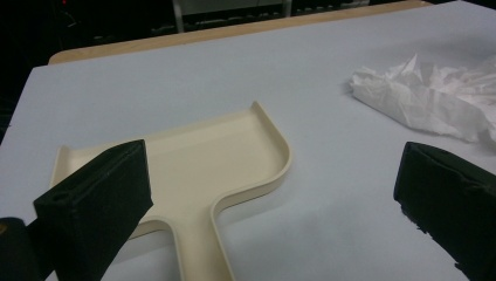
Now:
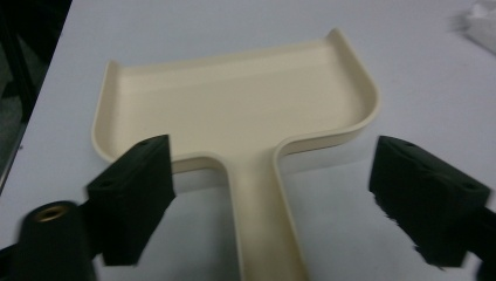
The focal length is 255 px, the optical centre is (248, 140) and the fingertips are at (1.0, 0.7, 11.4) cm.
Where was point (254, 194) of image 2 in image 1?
[196, 248]
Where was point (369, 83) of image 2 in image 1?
[283, 141]
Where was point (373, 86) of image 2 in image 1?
[286, 142]
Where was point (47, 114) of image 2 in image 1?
out of view
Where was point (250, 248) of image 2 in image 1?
out of view
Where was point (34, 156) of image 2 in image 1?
out of view
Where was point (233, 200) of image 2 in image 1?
[178, 256]
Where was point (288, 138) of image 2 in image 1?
[223, 194]
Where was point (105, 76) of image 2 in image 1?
[57, 161]
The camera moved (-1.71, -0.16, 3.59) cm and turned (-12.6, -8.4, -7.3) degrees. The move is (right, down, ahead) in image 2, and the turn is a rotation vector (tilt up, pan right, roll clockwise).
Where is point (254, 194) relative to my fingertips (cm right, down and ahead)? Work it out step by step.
In image 1: (196, 248)
Lens distortion: small
With the camera's turn undone = (196, 248) rotated by (12.6, 8.4, 7.3) degrees = (227, 181)
Parallax in x = 227 − 254 = -27 px
Pixels from centre = 227 − 248 = -21 px
Depth = (focal length × move right − pixels from centre × move ahead) ÷ parallax = (255 × (-1.71) − (-21) × 3.59) ÷ (-27) = (-436.05 − (-75.39)) ÷ (-27) = -360.66 ÷ (-27) = 13.4 cm
Right of the camera = (x − centre x) × depth ÷ focal length = (254 − 248) × 13.4 ÷ 255 = 0.3 cm
Down from the camera = (y − centre y) × depth ÷ focal length = (194 − 140) × 13.4 ÷ 255 = 2.8 cm
From the fingertips = (right, down, depth) − fingertips = (0.3, 2.8, 13.4) − (1.0, 0.7, 11.4) = (-0.7, 2.1, 2.0) cm
Is that point where the fingertips would close? no
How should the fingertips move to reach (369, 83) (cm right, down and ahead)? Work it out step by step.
In image 1: (283, 141)
Lens distortion: small
With the camera's turn undone = (283, 141) rotated by (12.6, 8.4, 7.3) degrees = (327, 90)
Parallax in x = 327 − 369 = -42 px
Pixels from centre = 327 − 248 = 79 px
Depth = (focal length × move right − pixels from centre × move ahead) ÷ parallax = (255 × (-1.71) − 79 × 3.59) ÷ (-42) = (-436.05 − 283.61) ÷ (-42) = -719.66 ÷ (-42) = 17.1 cm
Right of the camera = (x − centre x) × depth ÷ focal length = (369 − 248) × 17.1 ÷ 255 = 8.1 cm
Down from the camera = (y − centre y) × depth ÷ focal length = (83 − 140) × 17.1 ÷ 255 = -3.8 cm
From the fingertips = (right, down, depth) − fingertips = (8.1, -3.8, 17.1) − (1.0, 0.7, 11.4) = (7.1, -4.5, 5.7) cm
Is that point where the fingertips would close? no
